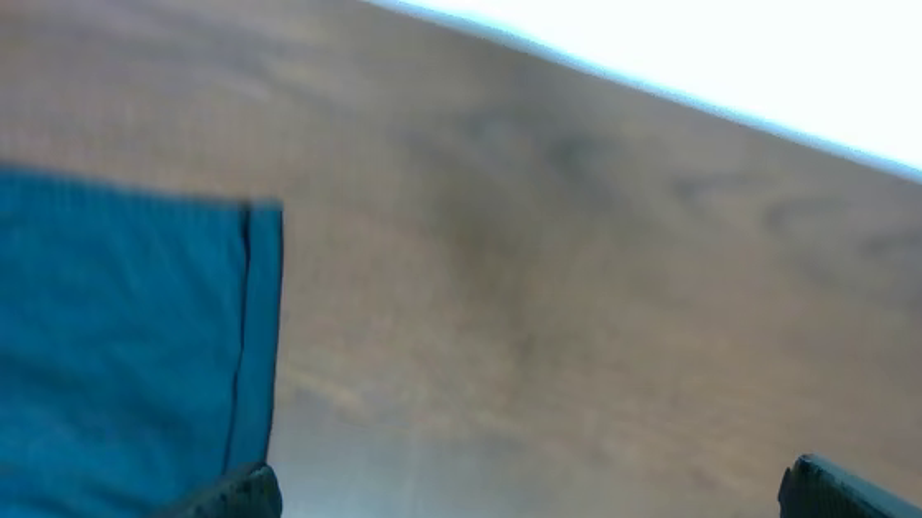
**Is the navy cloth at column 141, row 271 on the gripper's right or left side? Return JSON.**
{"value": "left"}

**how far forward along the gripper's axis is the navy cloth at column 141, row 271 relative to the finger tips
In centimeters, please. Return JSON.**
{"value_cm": 26.9}

